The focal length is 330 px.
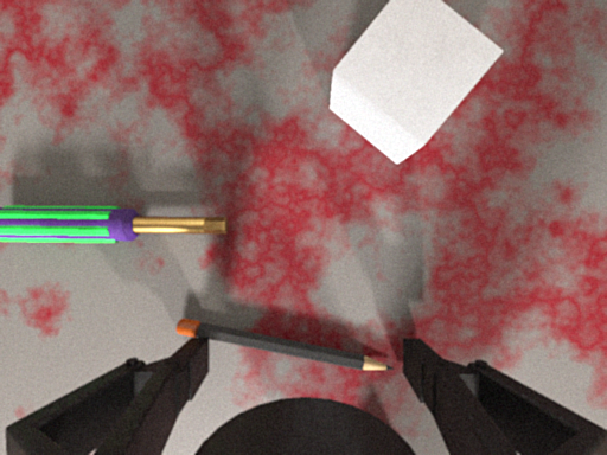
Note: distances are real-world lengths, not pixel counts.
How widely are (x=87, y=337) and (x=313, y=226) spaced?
0.14 m

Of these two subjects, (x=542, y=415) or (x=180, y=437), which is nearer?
(x=542, y=415)

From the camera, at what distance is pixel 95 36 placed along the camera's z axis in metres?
0.17

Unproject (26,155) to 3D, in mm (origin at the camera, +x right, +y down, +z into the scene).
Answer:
(-147, -38, 177)

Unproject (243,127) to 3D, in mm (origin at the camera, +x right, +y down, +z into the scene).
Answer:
(-31, -51, 170)

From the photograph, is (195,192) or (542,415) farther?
(195,192)

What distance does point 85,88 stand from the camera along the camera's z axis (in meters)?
0.17

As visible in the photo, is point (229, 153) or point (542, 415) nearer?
point (542, 415)

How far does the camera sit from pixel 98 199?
0.17 meters

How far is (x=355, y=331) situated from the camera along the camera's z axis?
6.70 inches

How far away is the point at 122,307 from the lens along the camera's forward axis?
0.18 meters

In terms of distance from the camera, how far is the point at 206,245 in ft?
0.57

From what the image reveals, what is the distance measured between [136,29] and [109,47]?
0.02m

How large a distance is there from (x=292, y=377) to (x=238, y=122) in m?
0.13

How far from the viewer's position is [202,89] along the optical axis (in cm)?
17.1

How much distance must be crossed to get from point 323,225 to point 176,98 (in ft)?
0.33

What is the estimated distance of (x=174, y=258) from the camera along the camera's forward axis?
0.17m
